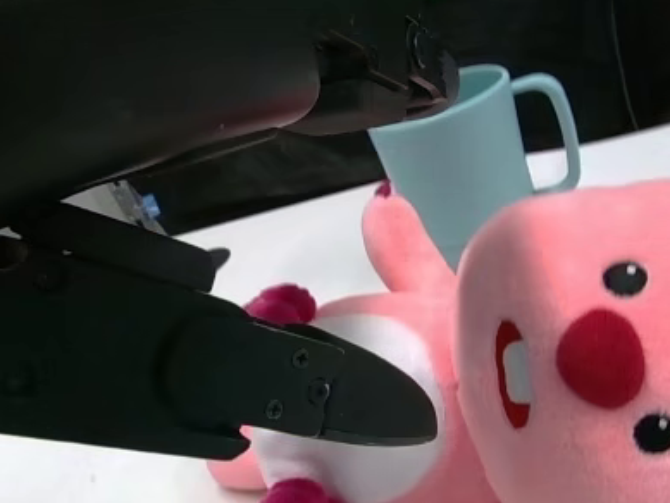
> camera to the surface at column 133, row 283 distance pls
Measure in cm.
9.9 centimetres
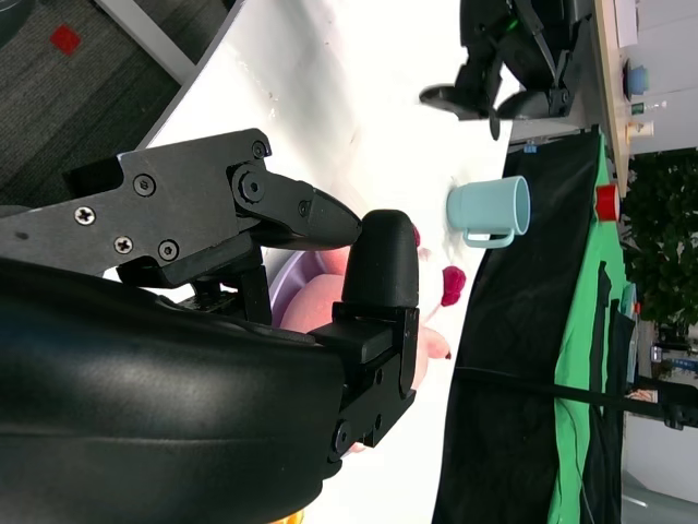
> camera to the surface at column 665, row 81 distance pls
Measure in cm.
198.3 centimetres
